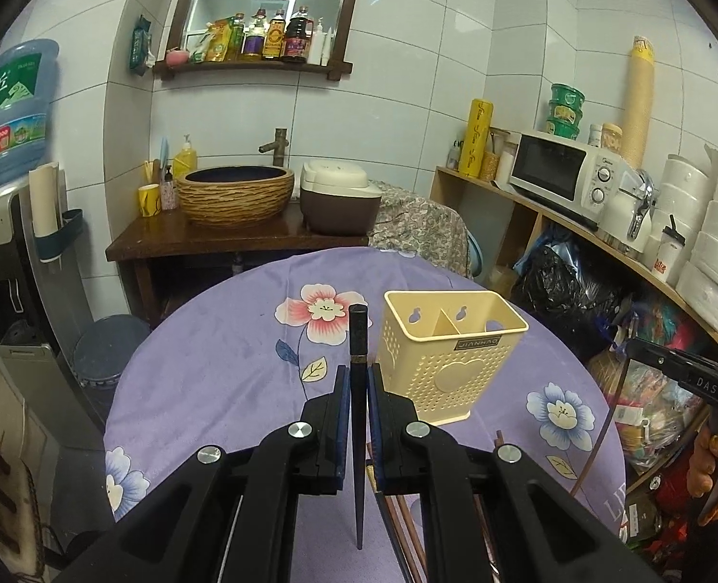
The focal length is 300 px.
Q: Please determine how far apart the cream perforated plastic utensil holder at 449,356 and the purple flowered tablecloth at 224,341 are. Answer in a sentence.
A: The segment joining the cream perforated plastic utensil holder at 449,356 and the purple flowered tablecloth at 224,341 has a length of 30.8 centimeters.
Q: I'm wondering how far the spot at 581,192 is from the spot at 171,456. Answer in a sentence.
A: In the real scene, the spot at 171,456 and the spot at 581,192 are separated by 111.9 centimeters, point to point.
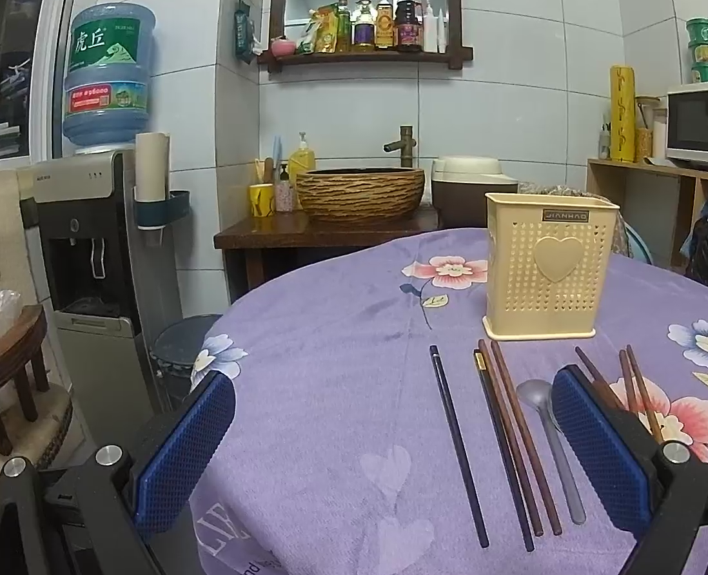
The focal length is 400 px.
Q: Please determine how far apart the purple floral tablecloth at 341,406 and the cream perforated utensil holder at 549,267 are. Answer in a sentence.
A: The segment joining the purple floral tablecloth at 341,406 and the cream perforated utensil holder at 549,267 has a length of 24.8 centimeters.
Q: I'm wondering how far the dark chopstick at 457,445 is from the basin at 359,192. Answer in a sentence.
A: In the real scene, the basin at 359,192 and the dark chopstick at 457,445 are separated by 80.9 centimeters, point to point.
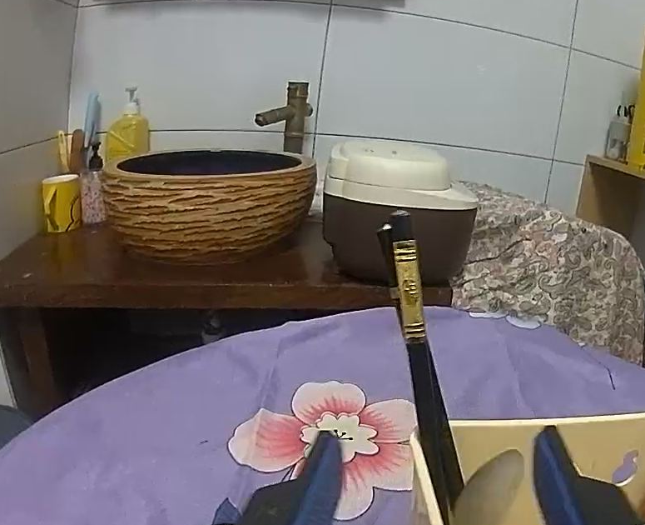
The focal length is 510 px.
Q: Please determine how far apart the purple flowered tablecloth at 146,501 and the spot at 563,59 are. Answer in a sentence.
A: The segment joining the purple flowered tablecloth at 146,501 and the spot at 563,59 has a length of 123.4 centimeters.
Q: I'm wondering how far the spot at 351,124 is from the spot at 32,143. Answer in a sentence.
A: In the real scene, the spot at 32,143 and the spot at 351,124 are separated by 69.1 centimeters, point to point.
